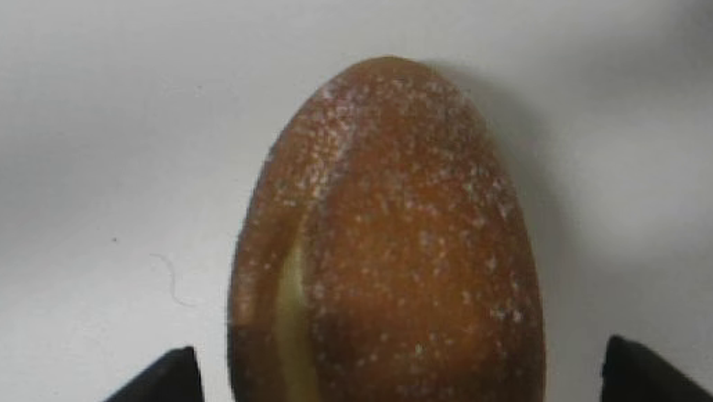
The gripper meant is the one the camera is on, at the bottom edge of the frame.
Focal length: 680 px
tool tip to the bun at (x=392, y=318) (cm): 1.5
